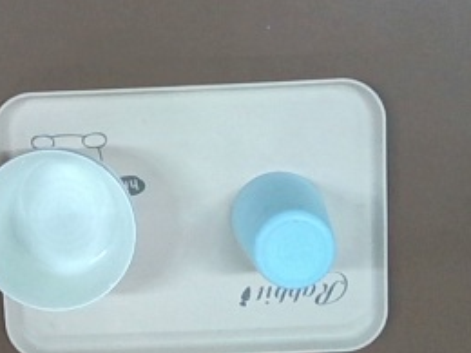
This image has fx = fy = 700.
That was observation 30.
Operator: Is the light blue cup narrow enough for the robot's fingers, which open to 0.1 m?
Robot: Yes
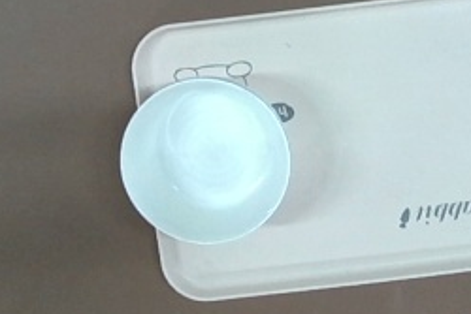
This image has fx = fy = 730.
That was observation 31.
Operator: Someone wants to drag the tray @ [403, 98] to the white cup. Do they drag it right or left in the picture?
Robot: Left
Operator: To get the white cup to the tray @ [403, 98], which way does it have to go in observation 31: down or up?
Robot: Up
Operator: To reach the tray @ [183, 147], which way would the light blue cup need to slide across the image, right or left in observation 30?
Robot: Left
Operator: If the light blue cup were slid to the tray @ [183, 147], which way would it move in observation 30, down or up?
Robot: Up
